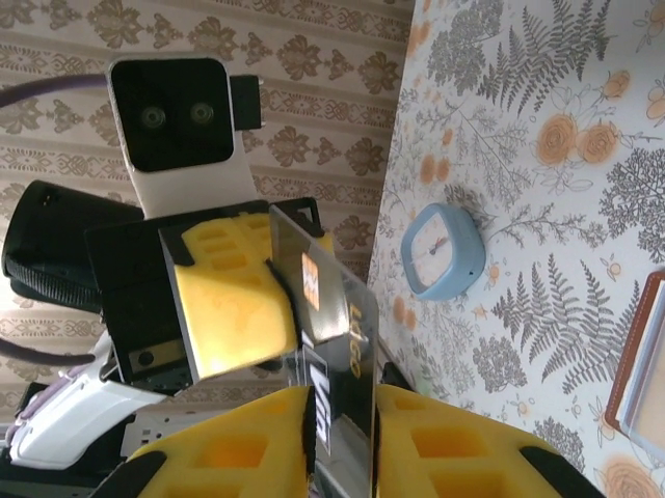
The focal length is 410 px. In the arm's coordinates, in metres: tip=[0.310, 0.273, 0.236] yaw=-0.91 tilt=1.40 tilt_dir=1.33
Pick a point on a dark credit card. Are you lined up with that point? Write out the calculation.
Dark credit card: pixel (336, 302)
Going straight down, the gripper lands at: (343, 403)
Error right in the image ~ 0.023 m
Error up in the image ~ 0.016 m
Image right, in the arm's axes = (cos(yaw), sin(yaw)) = (cos(-0.91), sin(-0.91)) = (0.614, -0.790)
Image up, in the arm's axes = (-sin(yaw), cos(yaw)) = (0.790, 0.614)
Move = error right * image right + error up * image up = 0.023 * (0.614, -0.790) + 0.016 * (0.790, 0.614) = (0.027, -0.008) m
Goal = tip + move = (0.310, 0.273) + (0.027, -0.008) = (0.337, 0.265) m
Distance to move = sqrt(0.027**2 + (-0.008)**2) = 0.028 m
Lined up (within 0.02 m)? 0.028 >= 0.02, so no
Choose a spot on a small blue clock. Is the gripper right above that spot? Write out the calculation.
Small blue clock: pixel (444, 249)
Going straight down, the gripper lands at: (343, 403)
Error right in the image ~ -0.238 m (as if seen from straight overhead; perspective puts the point's pixel right of the landing spot)
Error up in the image ~ 0.168 m
Image right, in the arm's axes = (cos(yaw), sin(yaw)) = (cos(-0.91), sin(-0.91)) = (0.614, -0.790)
Image up, in the arm's axes = (-sin(yaw), cos(yaw)) = (0.790, 0.614)
Move = error right * image right + error up * image up = -0.238 * (0.614, -0.790) + 0.168 * (0.790, 0.614) = (-0.013, 0.291) m
Goal = tip + move = (0.310, 0.273) + (-0.013, 0.291) = (0.297, 0.564) m
Distance to move = sqrt((-0.013)**2 + 0.291**2) = 0.291 m
Lined up (within 0.02 m)? 0.291 >= 0.02, so no
